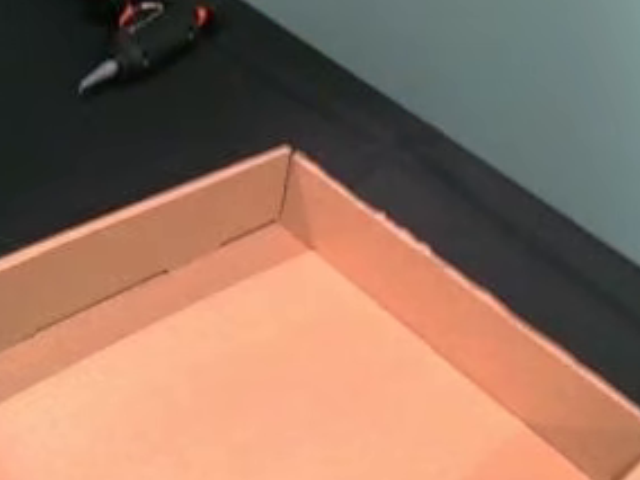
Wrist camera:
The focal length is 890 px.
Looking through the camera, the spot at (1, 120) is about 44.3 cm away.
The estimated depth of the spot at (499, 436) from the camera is 34.6 cm.
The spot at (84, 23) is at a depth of 53.0 cm.
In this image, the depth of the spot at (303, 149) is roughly 47.0 cm.
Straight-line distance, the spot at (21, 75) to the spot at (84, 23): 7.1 cm.
